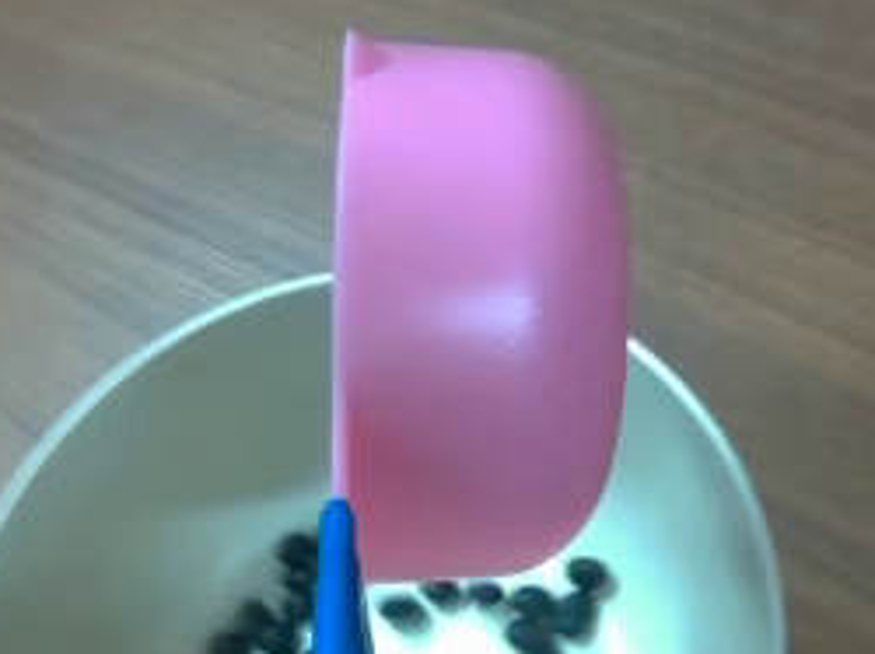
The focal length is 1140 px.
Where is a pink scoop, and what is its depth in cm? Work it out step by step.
Position in the image: (481, 180)
Edge pixels: (337, 307), (624, 313)
Size in pixels = sqrt((624 - 337)^2 + (313 - 307)^2) = 287 px
True size: about 3.4 cm
Distance from the camera = focal length * true size / size in pixels = 1140 * 3.4 / 287 = 13.5 cm
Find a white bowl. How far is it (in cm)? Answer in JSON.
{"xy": [169, 480], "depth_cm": 28.1}
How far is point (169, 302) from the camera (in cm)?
40.9
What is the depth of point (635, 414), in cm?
23.2
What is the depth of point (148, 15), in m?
0.49
